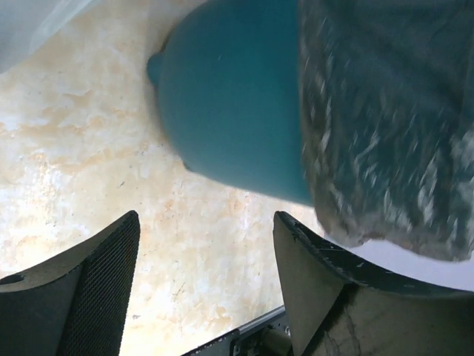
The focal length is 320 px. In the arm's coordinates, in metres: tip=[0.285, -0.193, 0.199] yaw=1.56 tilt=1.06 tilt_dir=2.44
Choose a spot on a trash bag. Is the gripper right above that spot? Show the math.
Trash bag: pixel (407, 63)
Spot straight below the gripper: (43, 182)
Offset right in the image ≈ 0.076 m
Offset up in the image ≈ 0.074 m
Image right, in the arm's axes = (cos(yaw), sin(yaw)) = (cos(1.56), sin(1.56)) = (0.011, 1.000)
Image up, in the arm's axes = (-sin(yaw), cos(yaw)) = (-1.000, 0.011)
Move = offset right × image right + offset up × image up = 0.076 × (0.011, 1.000) + 0.074 × (-1.000, 0.011) = (-0.073, 0.077) m
Target = tip + move = (0.285, -0.193) + (-0.073, 0.077) = (0.212, -0.116) m
Length of the move = √((-0.073)² + 0.077²) = 0.106 m
Lined up (within 0.02 m)? 0.106 ≥ 0.02, so no
